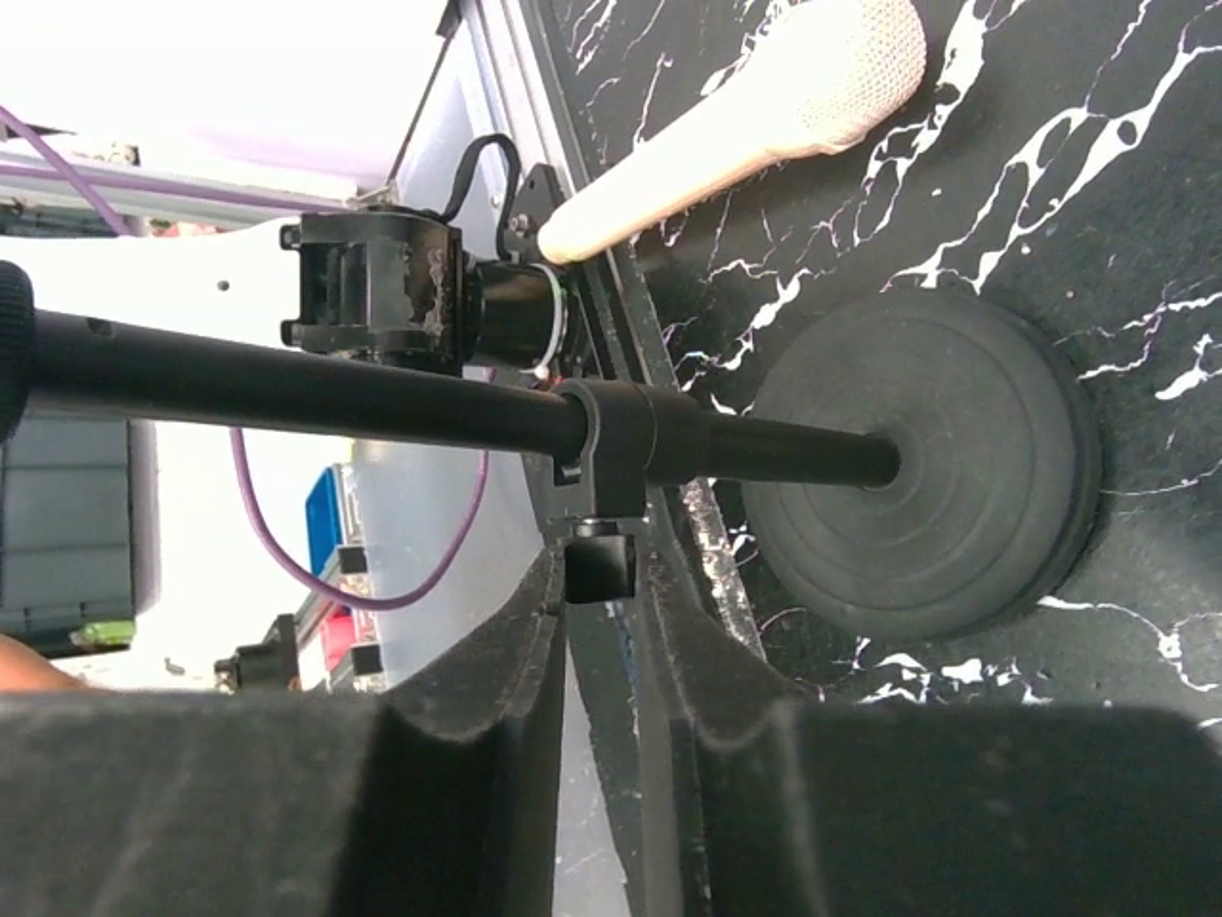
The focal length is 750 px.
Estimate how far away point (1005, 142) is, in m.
0.23
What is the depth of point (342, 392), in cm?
11.0
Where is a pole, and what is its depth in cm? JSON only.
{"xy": [346, 392], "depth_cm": 11.1}
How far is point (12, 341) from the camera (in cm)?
8.8
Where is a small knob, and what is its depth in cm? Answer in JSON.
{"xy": [598, 558], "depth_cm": 13.7}
